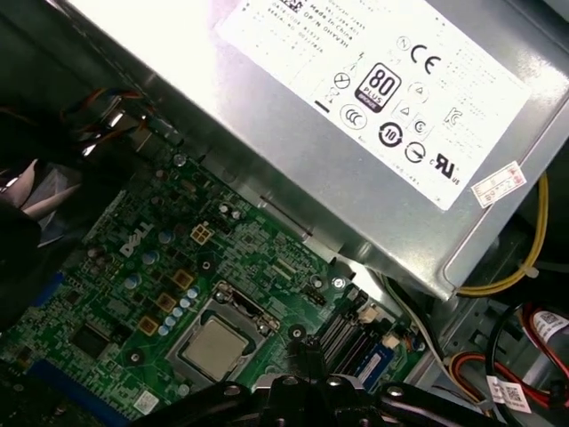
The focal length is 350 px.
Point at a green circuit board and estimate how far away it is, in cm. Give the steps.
Location: (179, 240)
Endpoints: (107, 403), (260, 210)
Size in the image = √((260 - 107)² + (403 - 210)²) = 246 px
Physical size ≈ 16.0 cm
Distance from the camera = focal length × physical size / size in the image = 350 × 16.0 / 246 = 22.8 cm
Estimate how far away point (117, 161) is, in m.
0.20
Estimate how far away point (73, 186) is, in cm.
15.7
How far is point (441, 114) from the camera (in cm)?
9.6
